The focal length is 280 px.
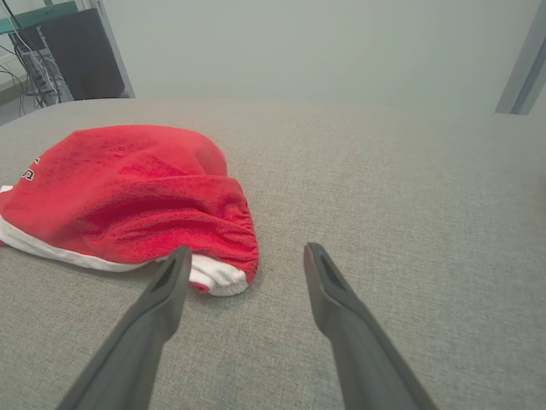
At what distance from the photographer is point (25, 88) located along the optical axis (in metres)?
2.10

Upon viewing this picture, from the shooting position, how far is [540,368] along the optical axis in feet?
0.46

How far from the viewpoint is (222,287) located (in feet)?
0.53

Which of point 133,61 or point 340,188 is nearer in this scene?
point 340,188

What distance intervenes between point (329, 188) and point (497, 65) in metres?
0.59

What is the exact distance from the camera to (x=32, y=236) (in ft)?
0.60

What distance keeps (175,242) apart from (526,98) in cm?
76.5

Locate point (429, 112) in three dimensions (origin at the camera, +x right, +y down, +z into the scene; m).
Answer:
(0.187, -0.111, 0.365)

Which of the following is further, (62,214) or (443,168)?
(443,168)

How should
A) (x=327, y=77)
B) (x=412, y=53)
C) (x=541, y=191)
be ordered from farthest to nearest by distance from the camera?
(x=327, y=77) → (x=412, y=53) → (x=541, y=191)

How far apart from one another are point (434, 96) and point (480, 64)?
92 millimetres

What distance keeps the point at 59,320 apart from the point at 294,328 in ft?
0.52

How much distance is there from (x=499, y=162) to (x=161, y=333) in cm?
31.1

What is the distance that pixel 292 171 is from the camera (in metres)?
0.27

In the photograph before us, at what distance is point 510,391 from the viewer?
133 mm

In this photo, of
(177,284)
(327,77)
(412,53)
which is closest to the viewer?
(177,284)

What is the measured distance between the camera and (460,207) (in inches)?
8.71

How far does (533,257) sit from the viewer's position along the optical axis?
18.6 centimetres

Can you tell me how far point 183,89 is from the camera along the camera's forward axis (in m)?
0.83

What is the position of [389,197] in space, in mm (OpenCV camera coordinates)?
(91, -5, 232)

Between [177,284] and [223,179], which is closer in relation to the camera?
[177,284]

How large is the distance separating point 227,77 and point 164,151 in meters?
0.69

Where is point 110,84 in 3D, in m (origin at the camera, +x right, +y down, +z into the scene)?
(-1.022, -0.759, 1.721)
